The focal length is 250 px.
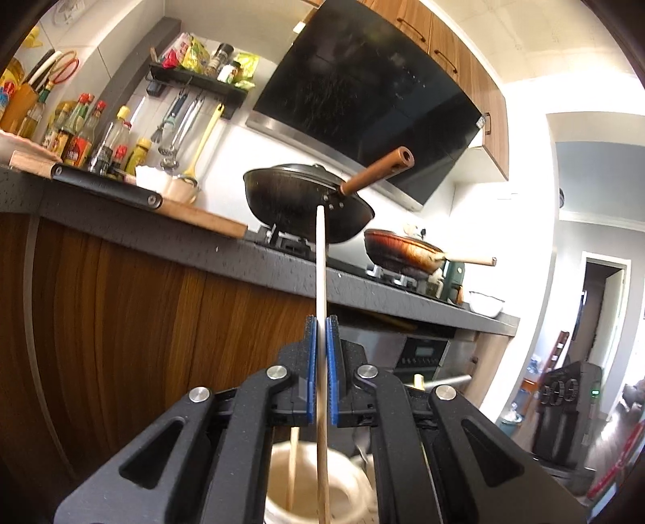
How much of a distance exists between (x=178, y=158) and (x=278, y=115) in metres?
0.38

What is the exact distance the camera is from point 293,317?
0.35m

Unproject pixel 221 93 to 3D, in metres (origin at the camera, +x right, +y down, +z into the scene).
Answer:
(-0.336, -0.591, 0.658)

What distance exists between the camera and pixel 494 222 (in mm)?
1069

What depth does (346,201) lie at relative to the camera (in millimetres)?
509

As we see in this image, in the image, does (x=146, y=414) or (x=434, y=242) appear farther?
(x=434, y=242)

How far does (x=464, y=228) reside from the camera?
122.9 cm

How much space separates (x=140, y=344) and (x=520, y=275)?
1.34m

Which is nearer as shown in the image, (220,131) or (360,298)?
(360,298)

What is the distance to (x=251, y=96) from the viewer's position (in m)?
0.75

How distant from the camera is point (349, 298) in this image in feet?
1.16

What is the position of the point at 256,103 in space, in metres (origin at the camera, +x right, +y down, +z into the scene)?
(-0.216, -0.548, 0.699)

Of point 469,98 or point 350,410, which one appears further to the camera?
point 469,98

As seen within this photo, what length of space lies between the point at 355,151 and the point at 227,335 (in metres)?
0.84

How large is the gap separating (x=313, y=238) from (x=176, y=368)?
16.02 inches

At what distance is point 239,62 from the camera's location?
2.009ft

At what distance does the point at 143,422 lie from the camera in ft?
0.84

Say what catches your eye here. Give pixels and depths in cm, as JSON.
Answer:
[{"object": "wok", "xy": [306, 205], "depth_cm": 50.7}]
